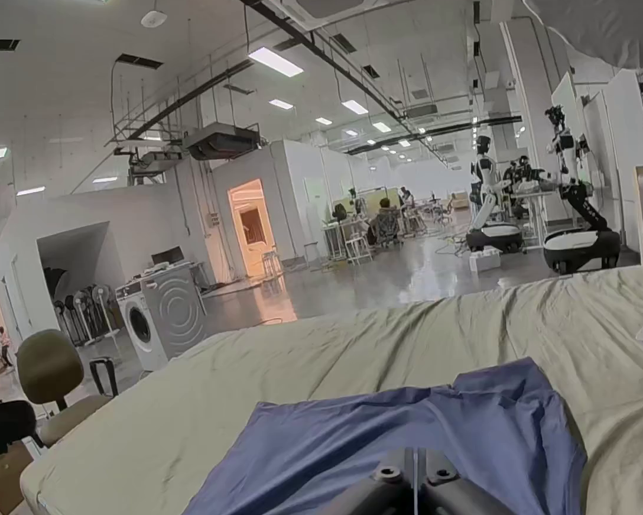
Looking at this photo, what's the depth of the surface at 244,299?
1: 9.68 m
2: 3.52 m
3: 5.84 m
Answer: 3
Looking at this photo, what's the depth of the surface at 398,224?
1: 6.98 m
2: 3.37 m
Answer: 1
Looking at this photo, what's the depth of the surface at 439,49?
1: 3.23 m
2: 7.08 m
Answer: 2
